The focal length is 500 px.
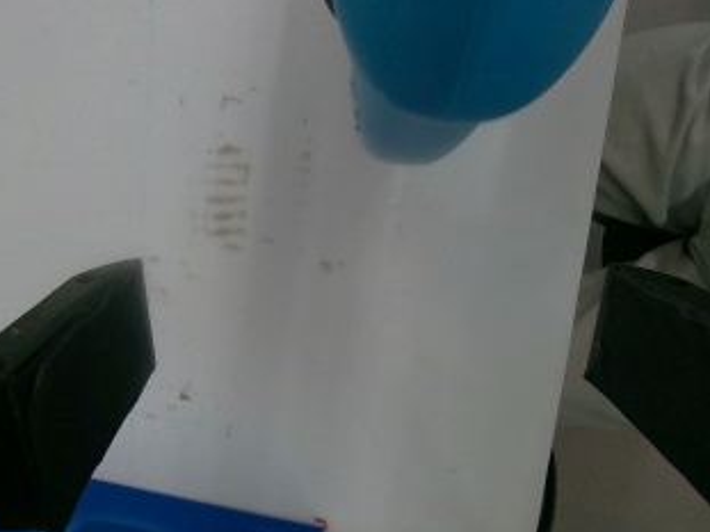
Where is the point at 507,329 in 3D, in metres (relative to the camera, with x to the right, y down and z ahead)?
(0.098, 0.041, 0.328)

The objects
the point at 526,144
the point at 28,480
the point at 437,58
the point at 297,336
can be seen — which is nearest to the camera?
the point at 28,480

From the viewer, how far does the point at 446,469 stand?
1.118 ft

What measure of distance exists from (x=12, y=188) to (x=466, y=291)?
336 mm

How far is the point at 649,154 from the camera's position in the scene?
43.1 cm

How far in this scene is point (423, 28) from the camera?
79mm

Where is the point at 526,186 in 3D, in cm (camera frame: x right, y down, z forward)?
(10.7, -5.0, 31.8)

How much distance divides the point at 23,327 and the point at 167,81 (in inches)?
12.04

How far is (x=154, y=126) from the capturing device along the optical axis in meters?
0.334

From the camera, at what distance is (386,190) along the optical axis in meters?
0.325

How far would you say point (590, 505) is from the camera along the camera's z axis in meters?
0.982

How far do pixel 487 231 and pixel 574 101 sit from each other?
94mm

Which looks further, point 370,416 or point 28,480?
point 370,416

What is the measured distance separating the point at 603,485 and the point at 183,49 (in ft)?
3.414

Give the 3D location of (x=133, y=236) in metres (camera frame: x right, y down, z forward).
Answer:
(-0.159, -0.021, 0.343)

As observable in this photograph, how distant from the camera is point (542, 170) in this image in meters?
0.317

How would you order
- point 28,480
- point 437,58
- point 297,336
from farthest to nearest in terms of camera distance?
point 297,336 → point 437,58 → point 28,480

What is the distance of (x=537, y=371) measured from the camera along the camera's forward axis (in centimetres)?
32.9

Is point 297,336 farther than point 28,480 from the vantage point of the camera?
Yes

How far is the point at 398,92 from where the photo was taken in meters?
0.091

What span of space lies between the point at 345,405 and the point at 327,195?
0.473 feet

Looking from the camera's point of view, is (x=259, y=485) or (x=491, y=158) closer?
(x=491, y=158)

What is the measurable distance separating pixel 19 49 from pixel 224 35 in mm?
156
